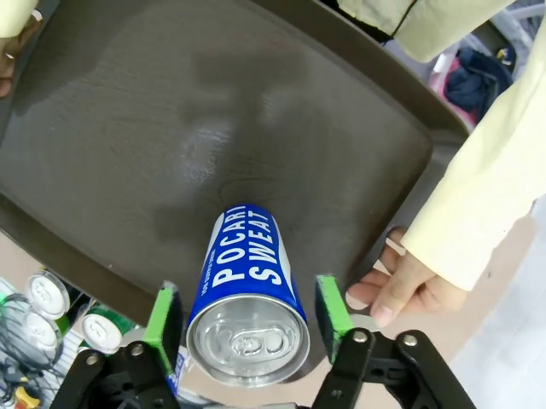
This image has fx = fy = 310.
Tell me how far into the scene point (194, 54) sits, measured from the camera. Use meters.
0.20m
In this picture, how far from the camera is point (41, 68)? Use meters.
0.19m
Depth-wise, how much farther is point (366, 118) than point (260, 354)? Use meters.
0.12m
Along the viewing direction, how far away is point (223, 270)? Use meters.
0.13m
